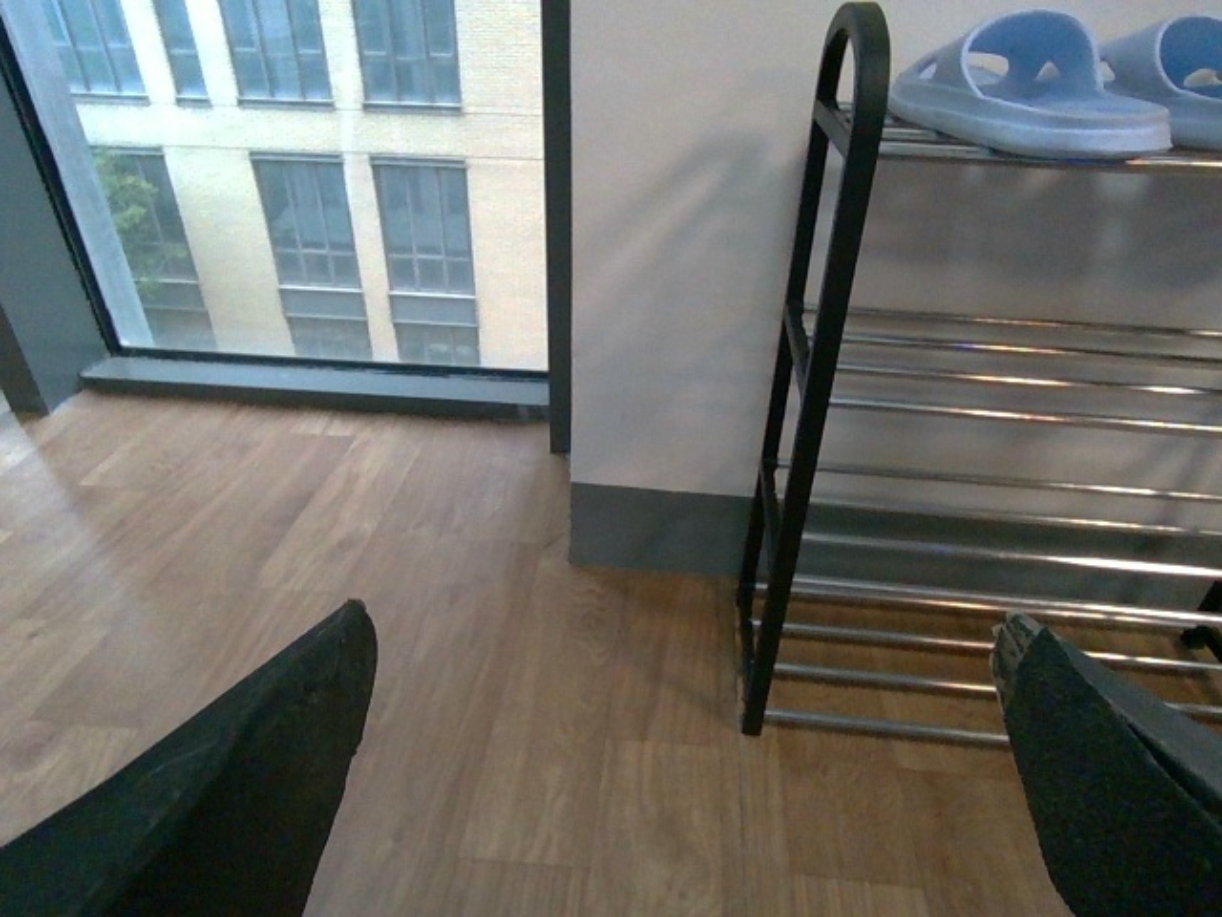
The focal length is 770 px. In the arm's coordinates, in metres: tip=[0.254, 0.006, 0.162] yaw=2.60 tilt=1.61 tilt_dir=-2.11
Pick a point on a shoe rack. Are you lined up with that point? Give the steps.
Shoe rack: at (812, 383)
Spot straight below the gripper: below the picture
Gap right in the picture ≈ 0.122 m
Gap up in the picture ≈ 0.370 m
Picture right, in the arm's axes = (cos(yaw), sin(yaw)) = (cos(2.60), sin(2.60)) = (-0.857, 0.516)
Picture up, in the arm's axes = (-sin(yaw), cos(yaw)) = (-0.516, -0.857)
Move = gap right · picture right + gap up · picture up = 0.122 · (-0.857, 0.516) + 0.370 · (-0.516, -0.857) = (-0.295, -0.254) m
Goal = tip + move = (0.254, 0.006) + (-0.295, -0.254) = (-0.041, -0.248) m
Length of the move = √((-0.295)² + (-0.254)²) = 0.389 m
Lined up (within 0.02 m)? 0.389 ≥ 0.02, so no
